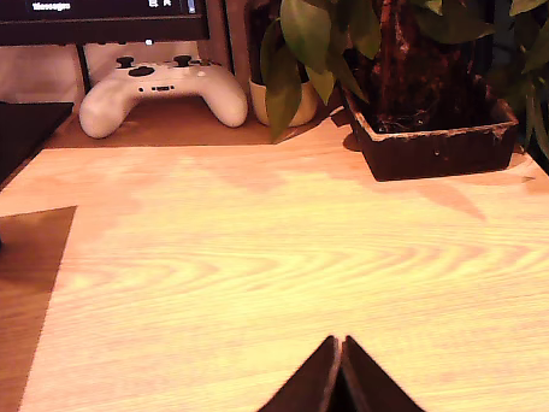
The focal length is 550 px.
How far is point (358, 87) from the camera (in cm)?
44.7
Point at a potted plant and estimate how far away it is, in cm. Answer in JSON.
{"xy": [378, 19], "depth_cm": 44.0}
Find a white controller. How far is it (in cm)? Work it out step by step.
Position in the image: (108, 104)
Endpoints: (83, 100), (240, 87)
Apparent span = √((240 - 83)² + (100 - 87)²) = 158 px
Physical span ≈ 14.9 cm
Distance = focal length × physical span / apparent span = 550 × 14.9 / 158 = 51.9 cm
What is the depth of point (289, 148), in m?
0.51
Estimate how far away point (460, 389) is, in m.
0.28
